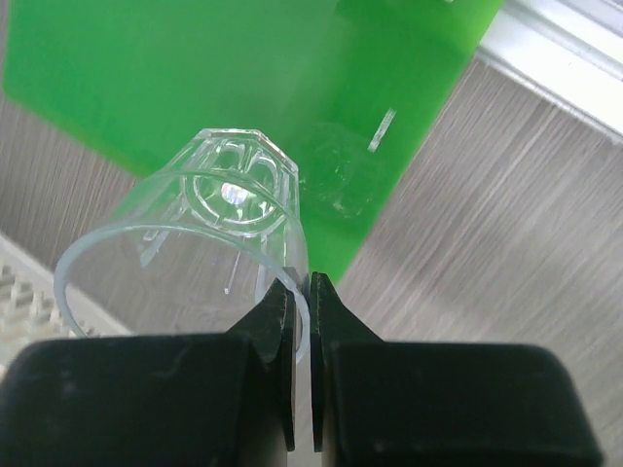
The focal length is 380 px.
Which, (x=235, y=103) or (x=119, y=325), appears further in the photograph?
(x=235, y=103)

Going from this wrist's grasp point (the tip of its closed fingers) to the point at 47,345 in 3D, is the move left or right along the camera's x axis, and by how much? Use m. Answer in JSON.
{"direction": "left", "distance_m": 0.021}

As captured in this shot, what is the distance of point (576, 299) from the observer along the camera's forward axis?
0.764 feet

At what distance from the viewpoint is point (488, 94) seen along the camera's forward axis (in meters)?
0.217

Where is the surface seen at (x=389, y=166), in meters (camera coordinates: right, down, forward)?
(0.048, -0.042, 0.240)

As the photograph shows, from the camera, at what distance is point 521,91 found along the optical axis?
0.213 m

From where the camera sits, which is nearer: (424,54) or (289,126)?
(424,54)

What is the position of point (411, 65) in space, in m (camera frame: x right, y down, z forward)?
(0.057, -0.098, 0.221)

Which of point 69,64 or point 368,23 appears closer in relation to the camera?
point 368,23

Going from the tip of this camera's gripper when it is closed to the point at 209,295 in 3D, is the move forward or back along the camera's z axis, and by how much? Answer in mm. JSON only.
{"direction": "forward", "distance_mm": 36}

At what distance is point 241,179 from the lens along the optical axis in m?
0.135

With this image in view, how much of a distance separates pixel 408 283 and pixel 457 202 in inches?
2.48

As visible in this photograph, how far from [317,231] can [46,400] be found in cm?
23.7

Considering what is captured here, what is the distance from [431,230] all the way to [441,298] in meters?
0.048

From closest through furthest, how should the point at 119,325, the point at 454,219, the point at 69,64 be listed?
the point at 119,325, the point at 454,219, the point at 69,64

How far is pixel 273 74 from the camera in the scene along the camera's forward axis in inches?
9.61

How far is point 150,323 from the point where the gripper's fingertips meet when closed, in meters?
0.106

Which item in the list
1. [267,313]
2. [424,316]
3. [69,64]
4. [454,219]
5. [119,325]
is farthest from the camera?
[69,64]

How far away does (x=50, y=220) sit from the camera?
333 millimetres

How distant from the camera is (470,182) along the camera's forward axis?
0.232m

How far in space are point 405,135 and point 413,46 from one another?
0.165 ft

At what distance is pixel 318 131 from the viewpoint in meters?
0.246

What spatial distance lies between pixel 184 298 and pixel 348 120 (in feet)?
0.471

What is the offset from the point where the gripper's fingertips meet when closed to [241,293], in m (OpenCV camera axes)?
(-0.030, 0.010, 0.029)

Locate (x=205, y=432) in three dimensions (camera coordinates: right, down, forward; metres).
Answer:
(-0.009, 0.017, 0.032)

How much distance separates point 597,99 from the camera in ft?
0.671

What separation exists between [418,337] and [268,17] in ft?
0.765
